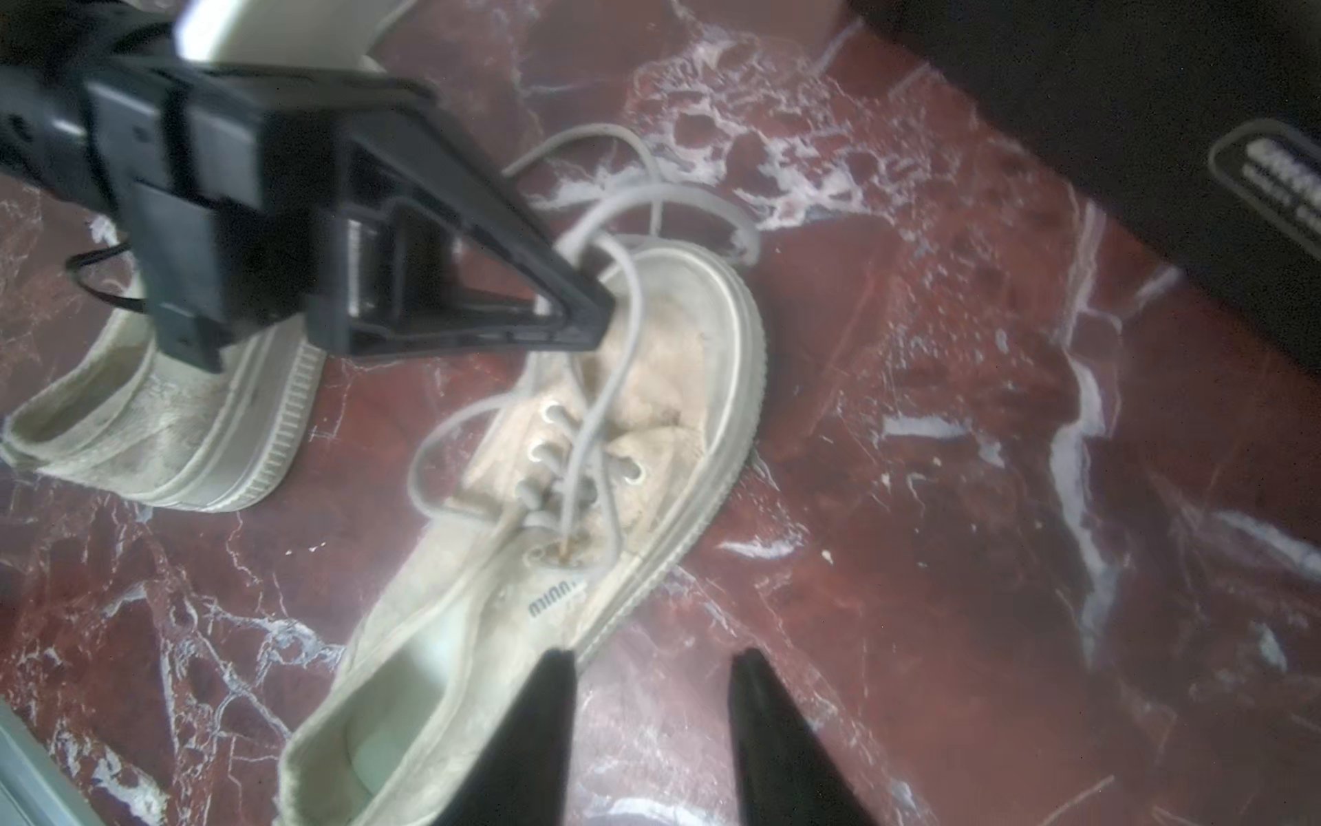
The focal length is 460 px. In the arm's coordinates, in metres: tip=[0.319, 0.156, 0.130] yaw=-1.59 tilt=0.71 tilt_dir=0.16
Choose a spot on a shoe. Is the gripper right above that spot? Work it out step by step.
Shoe: at (603, 471)
Where the gripper would land: (692, 591)
Offset right in the picture ≈ -0.029 m
Offset up in the picture ≈ 0.045 m
Picture right, in the arm's axes = (cos(yaw), sin(yaw)) = (cos(-1.59), sin(-1.59)) = (-0.019, -1.000)
Picture up, in the arm's axes = (-sin(yaw), cos(yaw)) = (1.000, -0.019)
Move = offset right · picture right + offset up · picture up = -0.029 · (-0.019, -1.000) + 0.045 · (1.000, -0.019) = (0.046, 0.028) m
Target = tip + move = (0.319, 0.156) + (0.046, 0.028) = (0.365, 0.184) m
Length of the move = √(0.046² + 0.028²) = 0.054 m
Lined up (within 0.02 m)? 0.054 ≥ 0.02, so no
